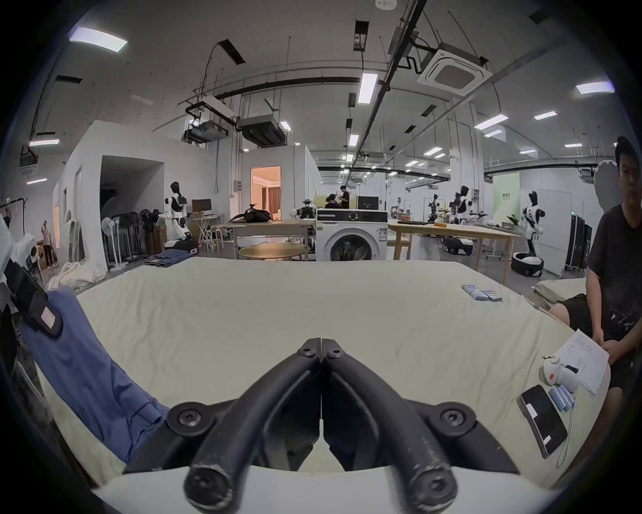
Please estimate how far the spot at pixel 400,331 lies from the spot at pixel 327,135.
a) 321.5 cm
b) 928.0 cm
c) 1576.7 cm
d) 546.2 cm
b) 928.0 cm
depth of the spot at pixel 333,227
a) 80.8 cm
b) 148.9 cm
b) 148.9 cm
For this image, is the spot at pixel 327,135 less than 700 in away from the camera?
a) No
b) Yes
b) Yes
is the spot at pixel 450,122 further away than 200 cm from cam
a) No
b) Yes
b) Yes
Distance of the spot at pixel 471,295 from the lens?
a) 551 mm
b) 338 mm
a) 551 mm
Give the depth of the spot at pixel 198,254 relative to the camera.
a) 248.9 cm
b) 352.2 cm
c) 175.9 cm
b) 352.2 cm
